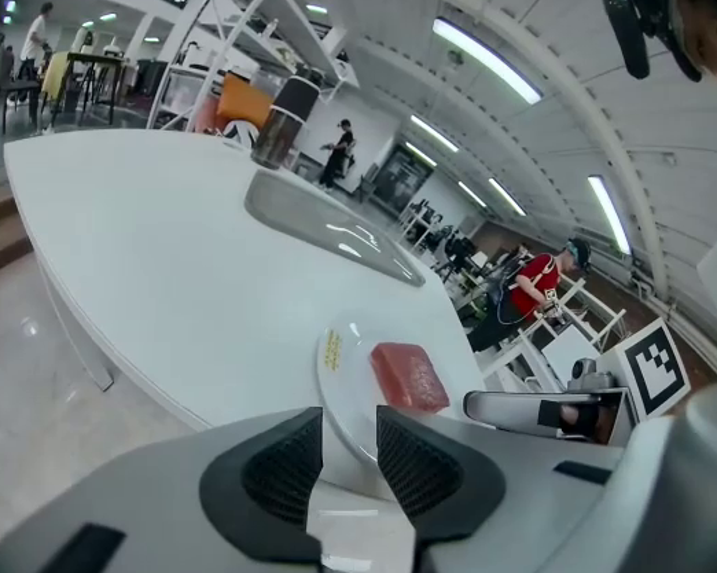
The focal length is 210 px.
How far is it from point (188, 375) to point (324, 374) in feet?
0.268

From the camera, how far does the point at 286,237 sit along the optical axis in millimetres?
249

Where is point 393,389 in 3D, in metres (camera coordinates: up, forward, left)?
(-0.076, 0.142, -0.026)

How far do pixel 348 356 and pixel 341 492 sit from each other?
0.092 metres

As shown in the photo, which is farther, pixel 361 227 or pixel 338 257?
pixel 361 227

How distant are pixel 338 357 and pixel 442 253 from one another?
10.380 ft

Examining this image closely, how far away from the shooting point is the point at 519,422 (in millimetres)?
116

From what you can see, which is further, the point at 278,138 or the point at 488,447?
the point at 278,138

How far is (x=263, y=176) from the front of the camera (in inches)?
14.44

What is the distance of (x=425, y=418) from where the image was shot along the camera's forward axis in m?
0.086

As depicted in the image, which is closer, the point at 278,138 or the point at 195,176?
the point at 195,176

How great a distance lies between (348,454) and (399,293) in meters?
0.251

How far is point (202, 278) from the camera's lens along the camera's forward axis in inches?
5.17

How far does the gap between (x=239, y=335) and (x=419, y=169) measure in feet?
19.382

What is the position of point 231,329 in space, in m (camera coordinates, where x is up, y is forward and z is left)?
(-0.026, 0.118, 0.081)

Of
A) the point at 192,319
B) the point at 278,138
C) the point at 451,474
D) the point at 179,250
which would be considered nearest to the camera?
the point at 451,474

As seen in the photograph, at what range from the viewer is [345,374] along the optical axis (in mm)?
138

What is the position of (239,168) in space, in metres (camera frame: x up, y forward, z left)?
(0.237, 0.352, 0.232)

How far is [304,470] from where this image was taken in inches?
2.93

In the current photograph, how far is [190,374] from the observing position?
0.083m

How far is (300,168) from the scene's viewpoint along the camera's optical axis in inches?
166.09

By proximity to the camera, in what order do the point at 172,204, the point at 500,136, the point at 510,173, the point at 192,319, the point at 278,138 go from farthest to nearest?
the point at 510,173, the point at 500,136, the point at 278,138, the point at 172,204, the point at 192,319

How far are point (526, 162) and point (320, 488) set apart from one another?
451.6cm
